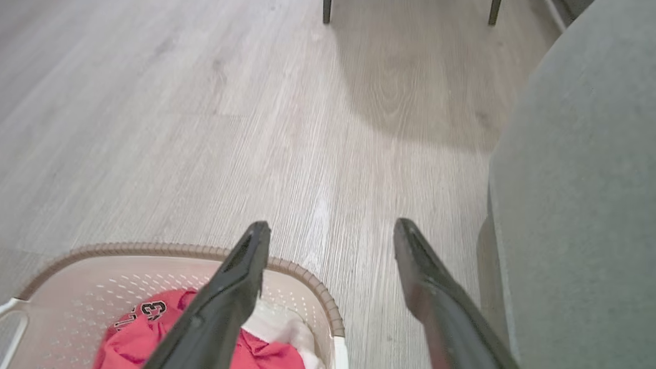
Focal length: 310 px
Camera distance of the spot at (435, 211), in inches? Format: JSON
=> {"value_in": 17.5}
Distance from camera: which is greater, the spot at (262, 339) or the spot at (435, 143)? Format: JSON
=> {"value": "spot at (435, 143)"}
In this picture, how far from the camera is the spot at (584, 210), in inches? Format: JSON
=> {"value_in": 7.5}
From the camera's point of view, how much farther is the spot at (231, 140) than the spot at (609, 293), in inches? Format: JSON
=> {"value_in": 15.3}
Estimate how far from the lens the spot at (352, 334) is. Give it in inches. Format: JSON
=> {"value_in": 14.4}
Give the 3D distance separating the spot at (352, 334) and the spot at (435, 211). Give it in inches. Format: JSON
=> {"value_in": 8.0}
